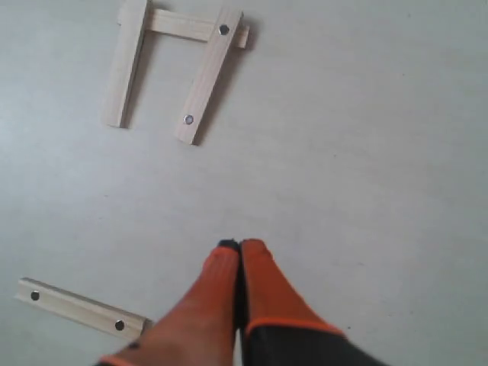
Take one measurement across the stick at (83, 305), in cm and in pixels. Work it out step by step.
True size ≈ 2.0 cm
Opposite edges: (78, 322), (87, 297)
Size in the image = √((87 - 78)² + (322 - 297)²) = 27 px
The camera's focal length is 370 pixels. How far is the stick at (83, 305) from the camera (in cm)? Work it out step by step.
Distance from the camera = focal length × true size / size in the image = 370 × 2.0 / 27 = 27.4 cm
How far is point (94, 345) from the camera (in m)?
0.296
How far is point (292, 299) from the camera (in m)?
0.082
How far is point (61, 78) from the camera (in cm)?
31.8
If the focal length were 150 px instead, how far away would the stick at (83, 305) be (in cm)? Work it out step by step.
Distance from the camera = focal length × true size / size in the image = 150 × 2.0 / 27 = 11.1 cm
